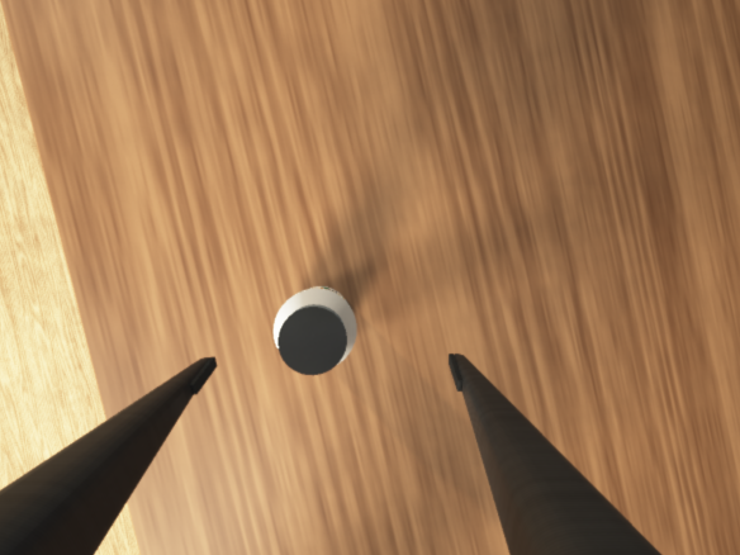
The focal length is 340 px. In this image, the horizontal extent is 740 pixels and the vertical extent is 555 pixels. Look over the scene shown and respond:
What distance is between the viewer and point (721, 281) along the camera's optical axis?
287mm

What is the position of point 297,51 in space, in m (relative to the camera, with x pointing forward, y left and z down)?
(0.247, 0.053, -0.165)

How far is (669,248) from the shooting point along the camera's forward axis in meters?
0.281

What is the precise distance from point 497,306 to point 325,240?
0.468ft

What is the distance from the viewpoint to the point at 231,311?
242mm

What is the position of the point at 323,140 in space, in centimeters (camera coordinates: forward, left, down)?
(24.9, 3.4, -10.1)

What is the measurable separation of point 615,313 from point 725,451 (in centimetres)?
15.9

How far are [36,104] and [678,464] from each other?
0.556 m

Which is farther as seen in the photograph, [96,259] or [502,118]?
[502,118]

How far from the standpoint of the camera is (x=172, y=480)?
237mm

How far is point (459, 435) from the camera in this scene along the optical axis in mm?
260

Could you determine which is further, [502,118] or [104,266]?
[502,118]

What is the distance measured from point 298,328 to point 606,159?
0.934 ft

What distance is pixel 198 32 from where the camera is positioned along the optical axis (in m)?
0.240

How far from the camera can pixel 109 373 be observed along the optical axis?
233mm

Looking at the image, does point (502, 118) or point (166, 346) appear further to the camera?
point (502, 118)

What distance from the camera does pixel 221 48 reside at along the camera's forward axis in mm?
241
